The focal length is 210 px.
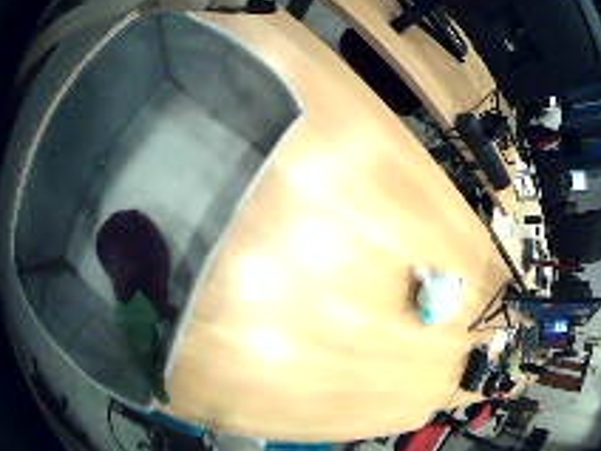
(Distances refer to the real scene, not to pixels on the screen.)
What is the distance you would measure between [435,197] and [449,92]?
30.3cm

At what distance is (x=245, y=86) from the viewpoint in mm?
213

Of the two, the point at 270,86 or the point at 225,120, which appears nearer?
the point at 270,86

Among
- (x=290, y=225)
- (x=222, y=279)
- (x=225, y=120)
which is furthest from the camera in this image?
(x=290, y=225)

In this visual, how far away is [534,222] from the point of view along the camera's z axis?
74.3 centimetres

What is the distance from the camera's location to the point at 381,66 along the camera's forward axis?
63.1cm

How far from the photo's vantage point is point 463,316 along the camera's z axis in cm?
51.4

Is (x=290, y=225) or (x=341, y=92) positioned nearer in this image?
(x=290, y=225)

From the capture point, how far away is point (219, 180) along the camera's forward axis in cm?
30.9

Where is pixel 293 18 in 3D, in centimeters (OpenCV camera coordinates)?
(-5.6, -43.1, 34.1)

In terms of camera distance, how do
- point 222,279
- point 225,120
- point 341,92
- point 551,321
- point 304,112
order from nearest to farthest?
1. point 304,112
2. point 225,120
3. point 222,279
4. point 341,92
5. point 551,321

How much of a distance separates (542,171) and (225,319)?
3.596 meters

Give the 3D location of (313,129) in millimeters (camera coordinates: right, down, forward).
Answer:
(15, -171, 363)

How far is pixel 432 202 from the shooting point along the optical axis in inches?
18.14

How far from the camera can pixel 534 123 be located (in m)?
1.455

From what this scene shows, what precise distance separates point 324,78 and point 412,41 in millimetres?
278

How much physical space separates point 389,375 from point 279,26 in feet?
2.637

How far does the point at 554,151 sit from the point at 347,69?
336.8 cm

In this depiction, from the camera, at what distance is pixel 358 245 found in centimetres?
39.1

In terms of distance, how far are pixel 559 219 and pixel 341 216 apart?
275.9cm

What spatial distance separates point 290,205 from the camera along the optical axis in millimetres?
353

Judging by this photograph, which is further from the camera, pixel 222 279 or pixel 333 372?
pixel 333 372

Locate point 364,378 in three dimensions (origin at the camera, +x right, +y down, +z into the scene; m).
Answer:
(0.112, 0.337, 0.396)
